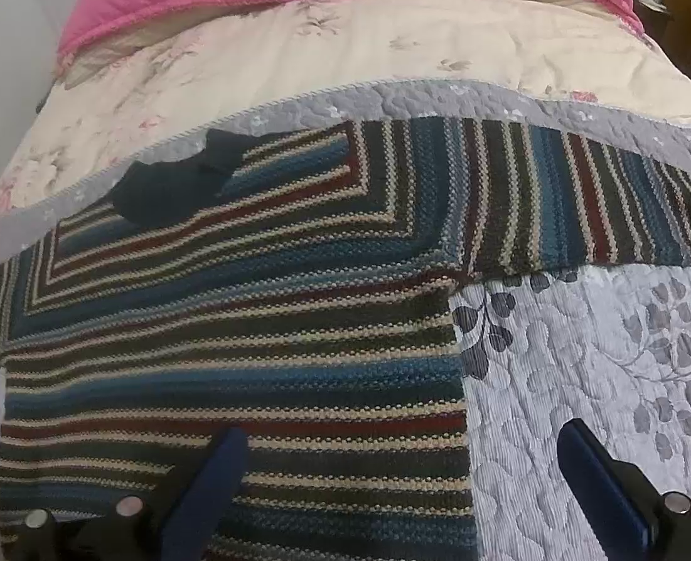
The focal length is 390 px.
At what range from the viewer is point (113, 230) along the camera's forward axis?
38.5 cm

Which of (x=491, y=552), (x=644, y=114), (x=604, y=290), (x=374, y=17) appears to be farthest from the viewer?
(x=374, y=17)

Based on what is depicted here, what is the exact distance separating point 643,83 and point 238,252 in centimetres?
62.4

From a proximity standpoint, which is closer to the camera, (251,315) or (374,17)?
(251,315)

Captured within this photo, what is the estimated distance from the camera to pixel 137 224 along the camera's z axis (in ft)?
1.245

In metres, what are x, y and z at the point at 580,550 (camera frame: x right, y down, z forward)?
(0.146, 0.174, 0.167)

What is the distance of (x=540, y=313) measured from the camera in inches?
9.94

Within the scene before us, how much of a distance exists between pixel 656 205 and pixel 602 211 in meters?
0.079

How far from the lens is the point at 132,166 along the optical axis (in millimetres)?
409

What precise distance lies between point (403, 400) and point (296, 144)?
0.258 metres

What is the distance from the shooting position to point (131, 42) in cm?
64.1

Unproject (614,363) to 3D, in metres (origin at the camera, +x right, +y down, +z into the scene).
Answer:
(0.192, 0.057, 0.223)

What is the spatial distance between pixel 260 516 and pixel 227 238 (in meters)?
0.232

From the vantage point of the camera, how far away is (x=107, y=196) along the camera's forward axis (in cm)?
40.5

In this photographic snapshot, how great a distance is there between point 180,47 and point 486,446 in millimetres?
803

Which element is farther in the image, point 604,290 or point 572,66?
point 572,66

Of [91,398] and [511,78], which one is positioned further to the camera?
[511,78]

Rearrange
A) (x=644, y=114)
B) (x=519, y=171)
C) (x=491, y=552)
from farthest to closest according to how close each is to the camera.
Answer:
1. (x=644, y=114)
2. (x=519, y=171)
3. (x=491, y=552)

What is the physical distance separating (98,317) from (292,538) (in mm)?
284

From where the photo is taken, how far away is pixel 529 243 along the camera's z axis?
0.849 feet

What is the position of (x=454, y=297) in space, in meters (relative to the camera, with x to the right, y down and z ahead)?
(0.080, 0.012, 0.274)

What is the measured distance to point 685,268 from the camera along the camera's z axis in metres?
0.241

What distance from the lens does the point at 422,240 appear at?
11.38 inches
